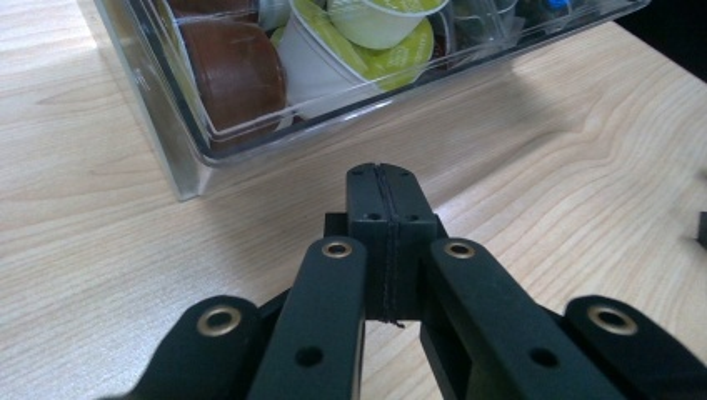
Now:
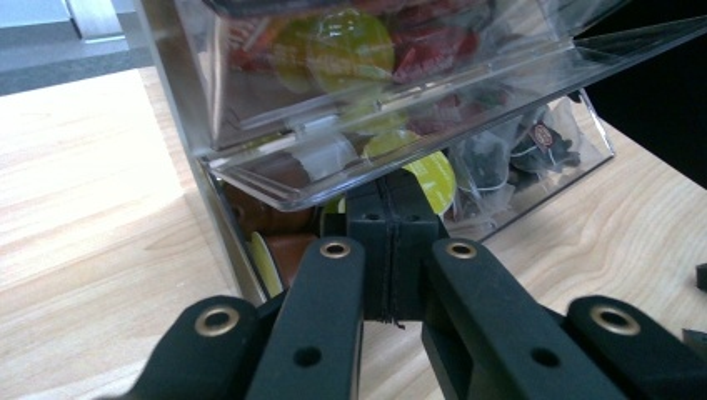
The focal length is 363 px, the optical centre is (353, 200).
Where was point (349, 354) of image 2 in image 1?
on the gripper
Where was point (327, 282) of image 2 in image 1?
on the gripper
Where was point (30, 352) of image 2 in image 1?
out of view
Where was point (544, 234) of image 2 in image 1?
[544, 119]
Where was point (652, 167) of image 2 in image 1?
[660, 65]
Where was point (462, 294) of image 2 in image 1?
on the gripper
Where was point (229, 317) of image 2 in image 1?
on the gripper
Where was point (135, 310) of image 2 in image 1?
[16, 171]
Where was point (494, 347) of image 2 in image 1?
on the gripper
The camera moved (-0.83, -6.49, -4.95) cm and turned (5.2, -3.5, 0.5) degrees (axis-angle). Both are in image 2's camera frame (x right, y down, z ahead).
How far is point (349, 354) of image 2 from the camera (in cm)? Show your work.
In image 1: it moves with the camera, so can't triangulate
Depth by eye: about 5.2 cm
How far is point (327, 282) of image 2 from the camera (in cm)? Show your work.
In image 1: it moves with the camera, so can't triangulate
Depth by eye: about 6.8 cm
